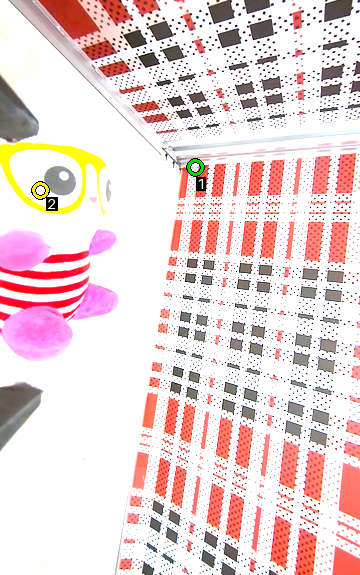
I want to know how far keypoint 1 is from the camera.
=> Depth: 520 millimeters.
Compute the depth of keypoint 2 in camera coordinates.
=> Roughly 167 millimeters from the viewpoint.
